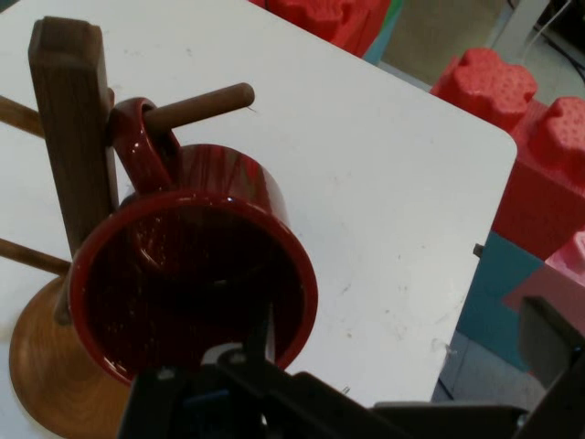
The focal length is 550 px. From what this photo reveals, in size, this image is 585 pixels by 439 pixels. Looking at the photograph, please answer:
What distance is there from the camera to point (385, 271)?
1.810 feet

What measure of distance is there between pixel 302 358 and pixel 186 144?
26.0 cm

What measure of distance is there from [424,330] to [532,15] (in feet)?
2.904

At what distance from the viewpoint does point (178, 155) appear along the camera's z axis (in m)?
0.255

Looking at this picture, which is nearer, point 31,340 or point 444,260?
point 31,340

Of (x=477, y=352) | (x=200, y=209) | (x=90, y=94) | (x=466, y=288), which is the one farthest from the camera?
(x=477, y=352)

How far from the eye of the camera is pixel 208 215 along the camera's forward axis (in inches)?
12.10

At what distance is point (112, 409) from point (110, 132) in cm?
27.9

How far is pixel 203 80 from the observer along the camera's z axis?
64.9cm

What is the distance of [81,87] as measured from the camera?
0.199m

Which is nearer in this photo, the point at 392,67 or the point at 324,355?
the point at 324,355

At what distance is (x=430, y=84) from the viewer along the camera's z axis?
1582 millimetres

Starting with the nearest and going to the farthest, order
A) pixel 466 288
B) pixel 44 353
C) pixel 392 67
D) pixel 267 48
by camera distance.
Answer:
pixel 44 353 < pixel 466 288 < pixel 267 48 < pixel 392 67

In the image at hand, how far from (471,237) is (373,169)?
12.8 centimetres

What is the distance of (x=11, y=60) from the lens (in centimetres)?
60.6

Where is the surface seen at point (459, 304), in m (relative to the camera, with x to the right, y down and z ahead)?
(0.164, 0.084, 0.547)

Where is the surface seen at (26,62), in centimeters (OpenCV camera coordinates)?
(-29.0, -17.1, 61.0)

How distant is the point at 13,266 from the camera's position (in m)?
0.482

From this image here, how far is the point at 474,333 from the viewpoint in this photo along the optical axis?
45.86 inches

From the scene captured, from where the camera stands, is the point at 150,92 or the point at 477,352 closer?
the point at 150,92

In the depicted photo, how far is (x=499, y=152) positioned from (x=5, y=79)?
22.24 inches

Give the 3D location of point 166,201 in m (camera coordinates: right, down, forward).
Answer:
(-0.047, -0.006, 0.208)

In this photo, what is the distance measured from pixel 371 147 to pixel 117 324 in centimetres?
43.8
